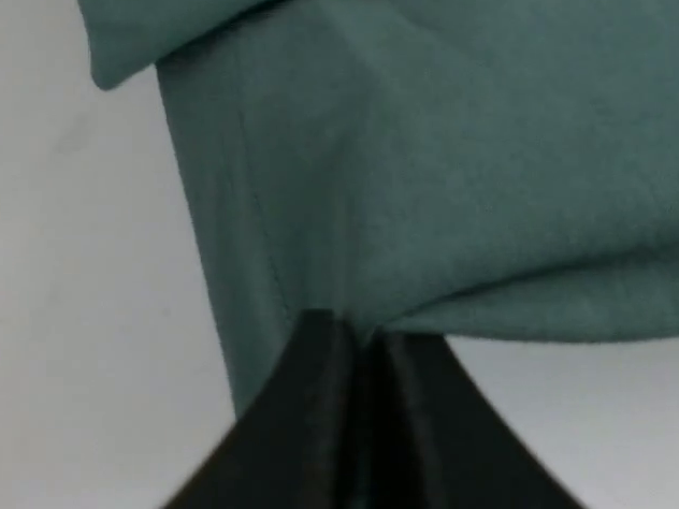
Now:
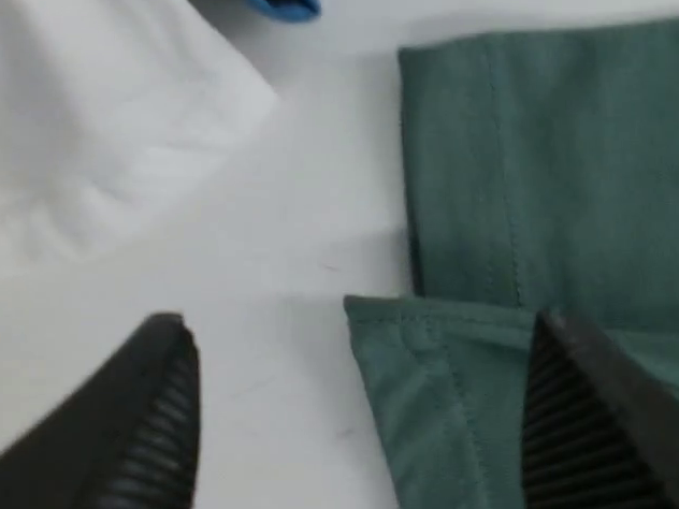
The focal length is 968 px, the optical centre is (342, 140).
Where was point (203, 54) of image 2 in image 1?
out of view
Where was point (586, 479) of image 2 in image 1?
on the gripper
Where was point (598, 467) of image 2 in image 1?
on the gripper
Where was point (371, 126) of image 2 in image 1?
out of view
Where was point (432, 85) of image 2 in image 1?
out of view
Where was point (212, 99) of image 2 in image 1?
out of view
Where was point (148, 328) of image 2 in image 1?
on the gripper
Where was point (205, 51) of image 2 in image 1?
out of view
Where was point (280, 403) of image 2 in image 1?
out of view
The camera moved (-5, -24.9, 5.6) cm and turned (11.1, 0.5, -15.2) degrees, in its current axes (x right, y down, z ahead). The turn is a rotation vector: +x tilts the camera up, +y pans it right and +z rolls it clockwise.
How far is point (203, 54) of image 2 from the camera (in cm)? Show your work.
Same point in image 1: out of view, so can't triangulate
Estimated depth ≈ 22.1 cm
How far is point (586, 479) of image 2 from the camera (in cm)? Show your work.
Same point in image 1: it moves with the camera, so can't triangulate
Estimated depth ≈ 9.5 cm
